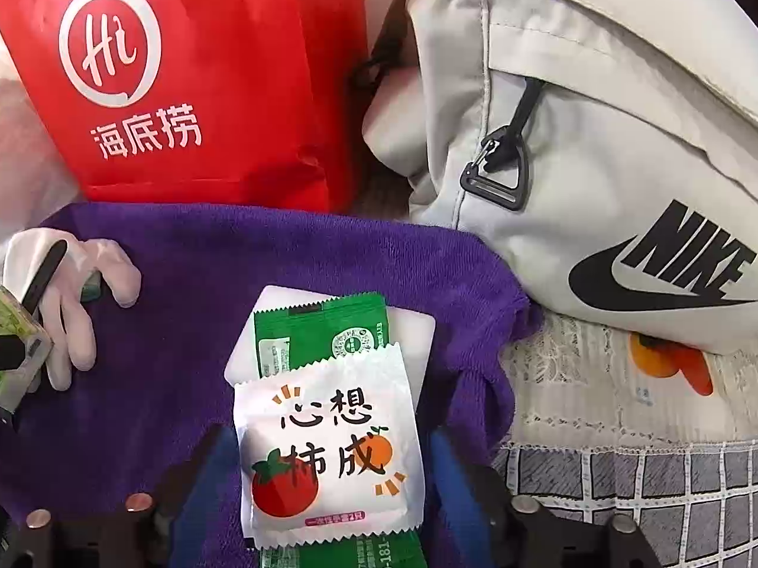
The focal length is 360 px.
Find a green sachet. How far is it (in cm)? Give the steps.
Position in the image: (324, 331)
Edges: (255, 345), (388, 320)
Size in the image = sqrt((388 - 255)^2 + (345 - 320)^2) = 135 px
True size: about 5.5 cm
Distance = focal length * true size / size in the image = 360 * 5.5 / 135 = 14.7 cm
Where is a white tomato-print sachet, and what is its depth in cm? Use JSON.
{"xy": [330, 444], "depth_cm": 11.3}
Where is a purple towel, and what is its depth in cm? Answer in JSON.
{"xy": [182, 361], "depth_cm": 18.5}
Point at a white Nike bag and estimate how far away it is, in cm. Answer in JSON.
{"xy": [620, 172], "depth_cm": 10.7}
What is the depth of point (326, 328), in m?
0.14
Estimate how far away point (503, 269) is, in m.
0.15
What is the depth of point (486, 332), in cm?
13.7
